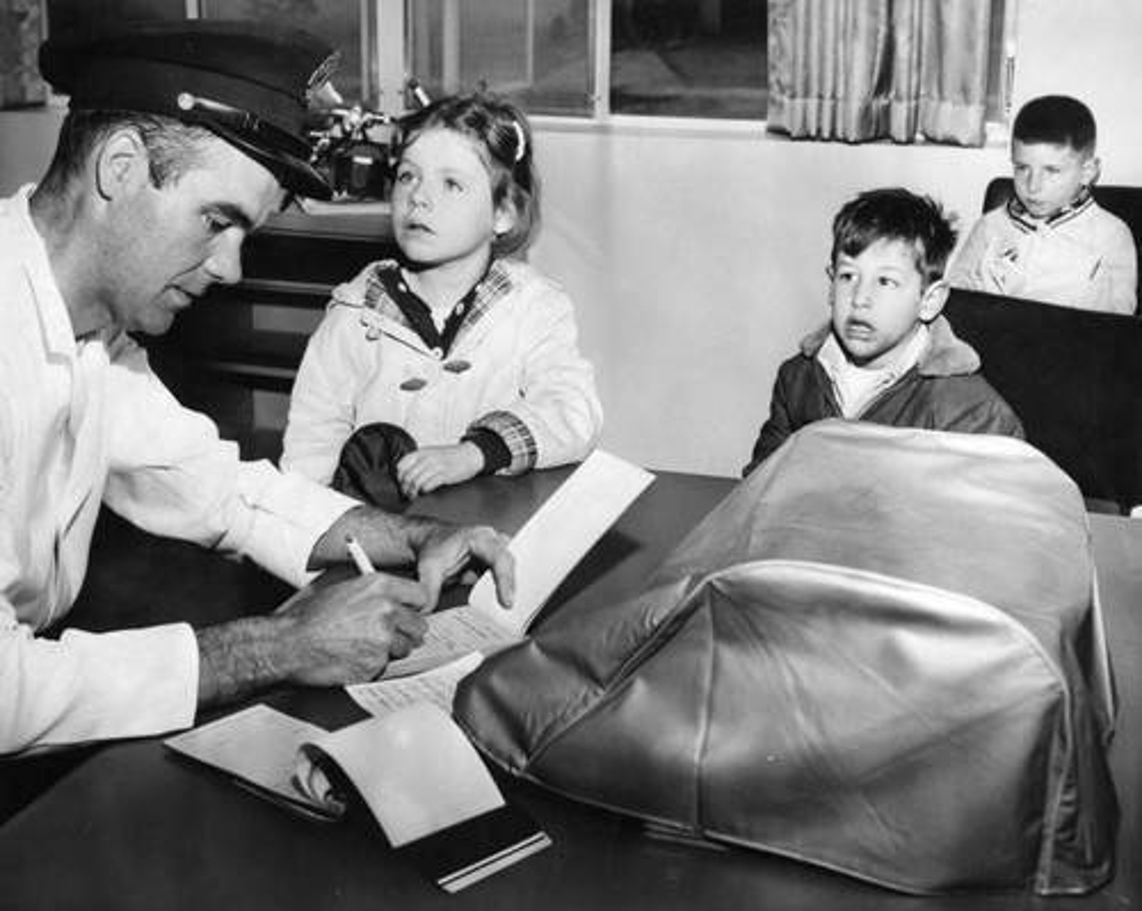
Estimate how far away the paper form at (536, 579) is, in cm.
156.0
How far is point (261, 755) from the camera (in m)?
1.15
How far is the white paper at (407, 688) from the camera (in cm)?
126.1
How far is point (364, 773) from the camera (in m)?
1.05
